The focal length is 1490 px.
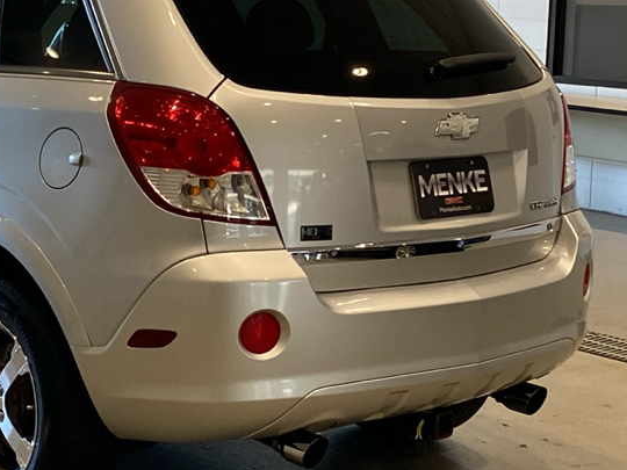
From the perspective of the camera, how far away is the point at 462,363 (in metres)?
3.53

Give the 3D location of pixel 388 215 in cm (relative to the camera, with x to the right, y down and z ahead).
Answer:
(17, -5, 341)

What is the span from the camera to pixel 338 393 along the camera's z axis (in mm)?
3320

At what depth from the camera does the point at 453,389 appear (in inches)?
140

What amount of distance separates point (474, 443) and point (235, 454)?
2.47ft

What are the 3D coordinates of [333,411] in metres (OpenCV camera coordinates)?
(0.04, 0.39, 3.35)

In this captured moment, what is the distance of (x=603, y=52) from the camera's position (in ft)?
32.4

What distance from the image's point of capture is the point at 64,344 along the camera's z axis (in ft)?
11.2

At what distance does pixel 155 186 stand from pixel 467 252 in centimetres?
81

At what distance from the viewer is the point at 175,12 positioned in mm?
3376

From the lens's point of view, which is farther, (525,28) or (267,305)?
(525,28)

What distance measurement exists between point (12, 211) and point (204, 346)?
603mm

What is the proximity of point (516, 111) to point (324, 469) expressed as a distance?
1.22 meters

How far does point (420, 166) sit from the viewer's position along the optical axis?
11.4ft

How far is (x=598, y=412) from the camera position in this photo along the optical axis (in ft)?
16.6

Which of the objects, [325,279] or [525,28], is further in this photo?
[525,28]

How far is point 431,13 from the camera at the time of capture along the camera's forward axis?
12.5 feet

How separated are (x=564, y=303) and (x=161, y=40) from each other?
4.04ft

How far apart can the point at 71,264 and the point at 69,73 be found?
464 mm

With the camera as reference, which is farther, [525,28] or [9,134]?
[525,28]

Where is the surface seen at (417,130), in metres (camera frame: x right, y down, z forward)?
(0.24, -0.24, 3.47)
